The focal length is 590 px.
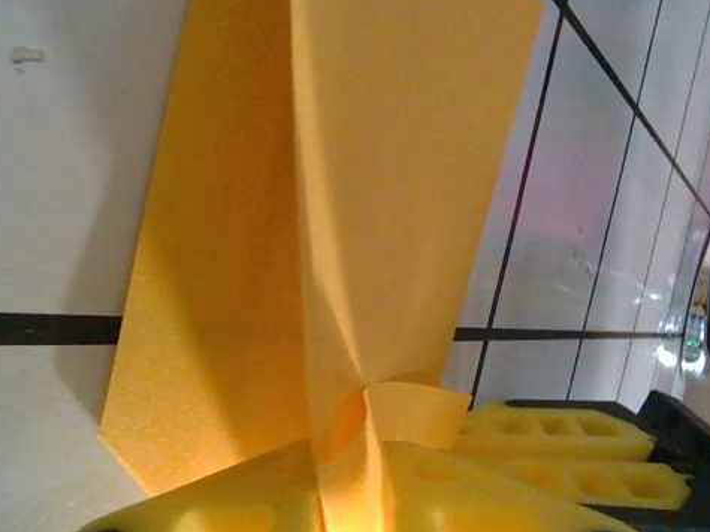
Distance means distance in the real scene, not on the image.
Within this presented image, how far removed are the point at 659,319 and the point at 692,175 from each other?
0.317 ft

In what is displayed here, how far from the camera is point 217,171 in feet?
0.289

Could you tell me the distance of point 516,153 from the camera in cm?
16.9

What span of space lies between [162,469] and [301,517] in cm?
3.4

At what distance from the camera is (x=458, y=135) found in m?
0.140

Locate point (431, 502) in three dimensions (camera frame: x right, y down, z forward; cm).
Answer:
(0.9, 2.8, 7.1)

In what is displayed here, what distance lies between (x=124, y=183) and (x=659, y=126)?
0.288 metres

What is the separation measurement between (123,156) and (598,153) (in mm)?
197

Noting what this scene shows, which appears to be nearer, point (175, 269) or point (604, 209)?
point (175, 269)

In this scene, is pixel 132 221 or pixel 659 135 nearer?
pixel 132 221

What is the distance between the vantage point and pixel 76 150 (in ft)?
0.234

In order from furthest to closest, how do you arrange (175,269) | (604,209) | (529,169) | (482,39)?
(604,209) → (529,169) → (482,39) → (175,269)

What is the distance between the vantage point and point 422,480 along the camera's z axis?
0.253 ft

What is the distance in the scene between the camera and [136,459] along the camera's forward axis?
0.288 feet

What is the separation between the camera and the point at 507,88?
0.155m

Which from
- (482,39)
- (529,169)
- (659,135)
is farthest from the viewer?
(659,135)

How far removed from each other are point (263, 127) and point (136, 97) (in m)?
0.022

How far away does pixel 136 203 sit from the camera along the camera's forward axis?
0.079 m

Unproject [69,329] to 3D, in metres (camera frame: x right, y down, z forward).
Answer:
(-0.037, 0.008, 0.075)

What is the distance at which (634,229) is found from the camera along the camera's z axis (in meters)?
0.294

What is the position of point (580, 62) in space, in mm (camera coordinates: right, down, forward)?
(74, -67, 194)

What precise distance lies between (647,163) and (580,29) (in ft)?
0.415

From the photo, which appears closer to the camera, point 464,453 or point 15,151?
point 15,151
